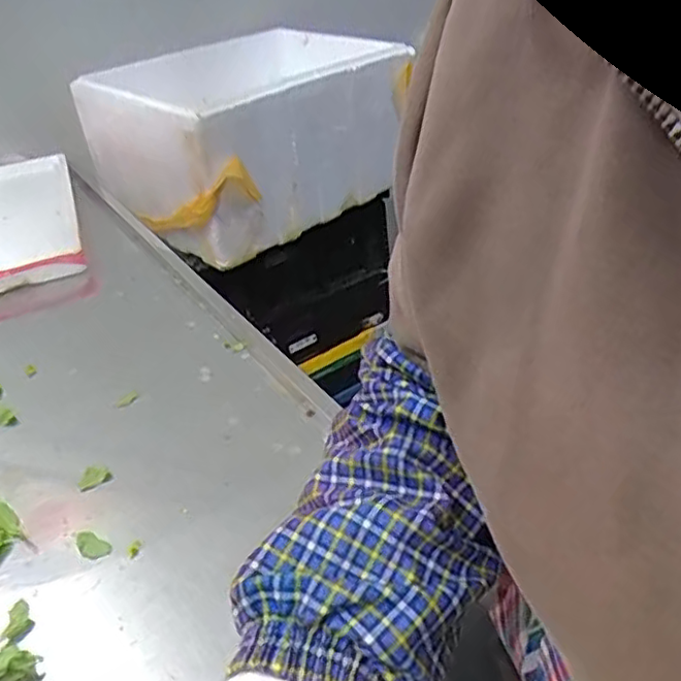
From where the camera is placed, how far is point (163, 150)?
1328 mm

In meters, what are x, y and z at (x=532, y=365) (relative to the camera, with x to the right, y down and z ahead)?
(0.064, 0.008, 0.219)

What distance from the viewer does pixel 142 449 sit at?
618mm

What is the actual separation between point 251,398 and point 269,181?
0.698 metres

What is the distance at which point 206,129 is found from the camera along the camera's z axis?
1.110 meters

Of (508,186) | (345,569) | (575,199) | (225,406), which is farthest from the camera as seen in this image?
(225,406)

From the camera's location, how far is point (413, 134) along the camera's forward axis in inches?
10.51

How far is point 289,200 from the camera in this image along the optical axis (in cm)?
131.3

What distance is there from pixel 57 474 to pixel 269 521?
0.208 m

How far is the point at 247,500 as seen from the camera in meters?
0.567

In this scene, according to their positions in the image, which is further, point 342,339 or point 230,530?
point 342,339

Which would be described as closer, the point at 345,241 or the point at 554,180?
the point at 554,180

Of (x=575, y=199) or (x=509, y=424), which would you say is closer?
(x=575, y=199)

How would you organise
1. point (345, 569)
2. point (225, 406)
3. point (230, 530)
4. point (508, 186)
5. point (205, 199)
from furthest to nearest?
point (205, 199) > point (225, 406) > point (230, 530) > point (345, 569) > point (508, 186)

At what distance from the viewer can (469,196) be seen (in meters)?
0.240

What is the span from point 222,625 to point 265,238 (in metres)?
0.943

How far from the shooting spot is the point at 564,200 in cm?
20.9

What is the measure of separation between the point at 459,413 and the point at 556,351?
6.6cm

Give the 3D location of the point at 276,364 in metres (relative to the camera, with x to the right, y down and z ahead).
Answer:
(-0.070, 0.026, 0.717)

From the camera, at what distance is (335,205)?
1.438m

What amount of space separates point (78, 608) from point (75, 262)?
0.617 meters

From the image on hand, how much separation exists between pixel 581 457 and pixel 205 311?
69.0 centimetres

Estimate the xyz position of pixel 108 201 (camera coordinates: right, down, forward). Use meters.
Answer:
(-0.463, -0.278, 1.313)
